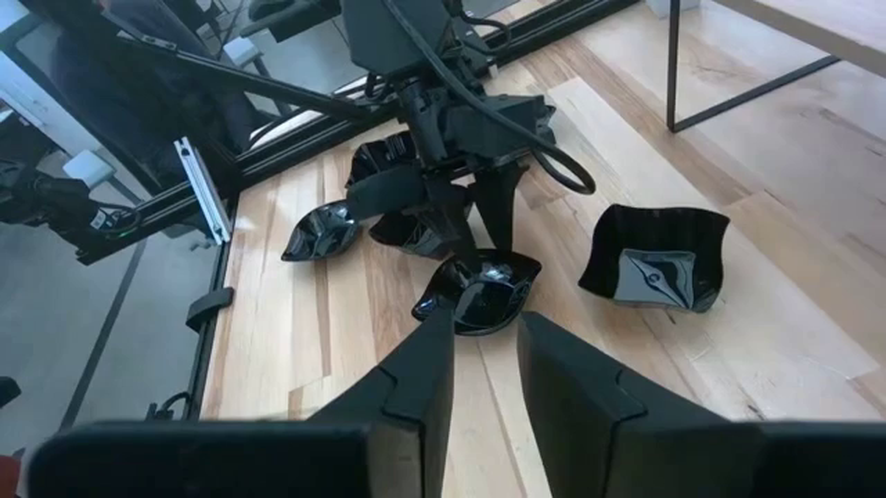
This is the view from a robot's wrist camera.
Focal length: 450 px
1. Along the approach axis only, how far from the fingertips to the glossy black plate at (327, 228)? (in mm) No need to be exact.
377 mm
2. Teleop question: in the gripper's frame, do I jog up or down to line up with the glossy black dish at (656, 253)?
down
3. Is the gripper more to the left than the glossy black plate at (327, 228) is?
no
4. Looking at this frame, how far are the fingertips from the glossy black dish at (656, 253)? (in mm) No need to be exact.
291 mm
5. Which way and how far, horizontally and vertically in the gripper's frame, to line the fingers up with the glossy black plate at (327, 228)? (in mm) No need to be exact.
left by 139 mm / down by 96 mm
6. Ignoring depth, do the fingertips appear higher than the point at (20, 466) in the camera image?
yes
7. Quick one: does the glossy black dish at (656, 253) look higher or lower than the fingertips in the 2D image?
higher
